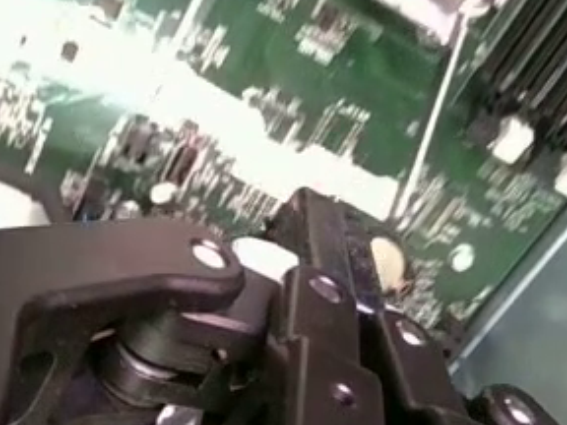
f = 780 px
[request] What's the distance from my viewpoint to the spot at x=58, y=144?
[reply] 22.4 cm or so.
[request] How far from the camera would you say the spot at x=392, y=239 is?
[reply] I'd say 23.6 cm.
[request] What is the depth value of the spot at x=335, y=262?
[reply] About 14.5 cm from the camera.
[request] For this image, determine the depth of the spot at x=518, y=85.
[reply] Around 21.4 cm.
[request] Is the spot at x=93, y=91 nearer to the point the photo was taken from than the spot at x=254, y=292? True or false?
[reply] False
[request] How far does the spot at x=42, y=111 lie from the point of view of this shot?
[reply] I'd say 22.0 cm.
